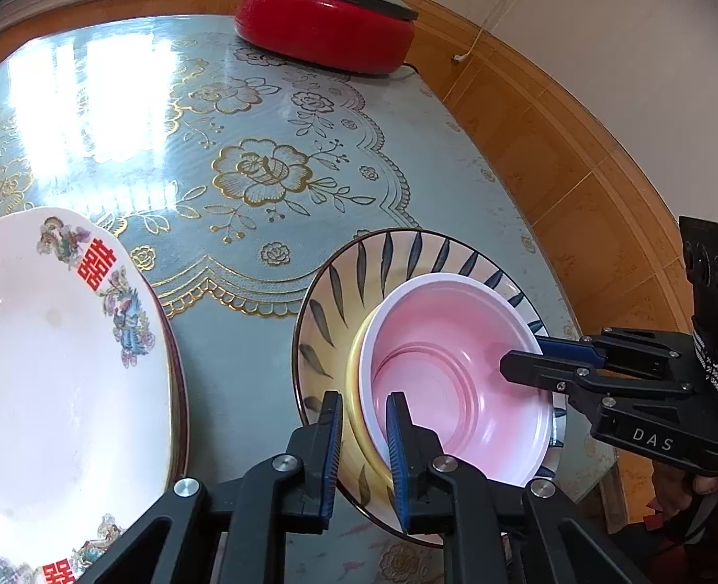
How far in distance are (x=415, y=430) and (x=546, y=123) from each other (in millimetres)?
1319

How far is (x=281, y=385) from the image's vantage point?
174 millimetres

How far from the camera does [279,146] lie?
11.01 inches

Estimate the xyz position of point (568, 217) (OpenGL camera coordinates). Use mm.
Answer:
(728, 274, -935)

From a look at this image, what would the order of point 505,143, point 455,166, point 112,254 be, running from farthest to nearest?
point 505,143, point 455,166, point 112,254

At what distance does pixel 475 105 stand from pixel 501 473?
5.157 ft

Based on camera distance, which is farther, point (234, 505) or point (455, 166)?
point (455, 166)

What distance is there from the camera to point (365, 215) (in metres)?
0.273

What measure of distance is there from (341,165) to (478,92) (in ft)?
4.534

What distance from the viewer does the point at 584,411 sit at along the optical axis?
11.7 centimetres

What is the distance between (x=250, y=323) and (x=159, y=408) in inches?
3.61

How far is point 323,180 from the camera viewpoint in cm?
27.6

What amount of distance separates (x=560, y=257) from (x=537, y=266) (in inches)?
31.26

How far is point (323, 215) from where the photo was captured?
253 millimetres

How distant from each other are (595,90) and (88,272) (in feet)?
4.437

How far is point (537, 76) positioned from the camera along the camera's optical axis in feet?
3.099

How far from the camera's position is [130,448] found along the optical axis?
0.089m

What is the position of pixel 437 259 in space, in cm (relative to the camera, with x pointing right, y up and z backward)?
(5.1, 2.1, -20.5)

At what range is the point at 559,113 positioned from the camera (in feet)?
2.954

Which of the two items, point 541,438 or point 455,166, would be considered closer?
point 541,438

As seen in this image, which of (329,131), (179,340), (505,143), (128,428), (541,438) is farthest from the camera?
(505,143)

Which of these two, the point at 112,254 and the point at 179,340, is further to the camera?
the point at 179,340

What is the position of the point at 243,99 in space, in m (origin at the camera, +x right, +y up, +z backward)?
(-0.132, 0.223, -0.305)
